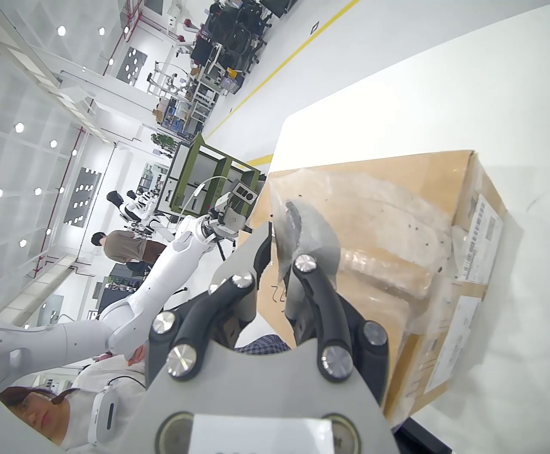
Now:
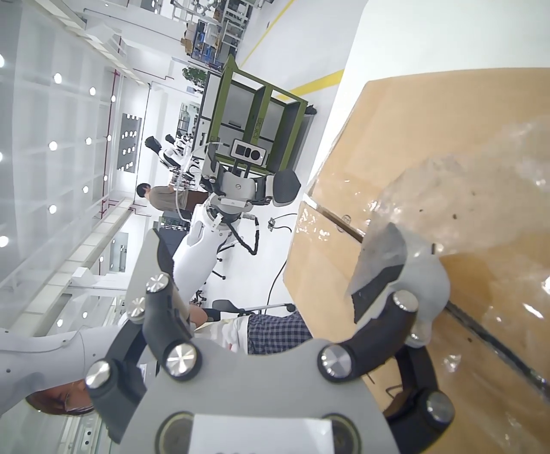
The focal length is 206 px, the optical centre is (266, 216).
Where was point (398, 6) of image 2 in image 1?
[301, 126]
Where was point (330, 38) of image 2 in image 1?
[278, 126]
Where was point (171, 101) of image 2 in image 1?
[135, 160]
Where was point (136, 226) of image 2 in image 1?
[74, 288]
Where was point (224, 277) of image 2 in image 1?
hidden
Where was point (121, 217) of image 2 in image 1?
[59, 277]
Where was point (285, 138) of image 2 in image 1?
hidden
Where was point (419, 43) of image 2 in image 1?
[309, 148]
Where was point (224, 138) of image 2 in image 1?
[189, 195]
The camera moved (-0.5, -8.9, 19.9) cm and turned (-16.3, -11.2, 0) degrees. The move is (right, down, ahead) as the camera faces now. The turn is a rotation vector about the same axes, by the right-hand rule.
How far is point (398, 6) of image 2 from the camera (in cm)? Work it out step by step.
In image 1: (301, 126)
Lens distortion: too large to triangulate
Depth ≈ 32.8 cm
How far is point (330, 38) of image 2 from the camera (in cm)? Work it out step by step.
In image 1: (278, 126)
Lens distortion: too large to triangulate
Depth ≈ 159.9 cm
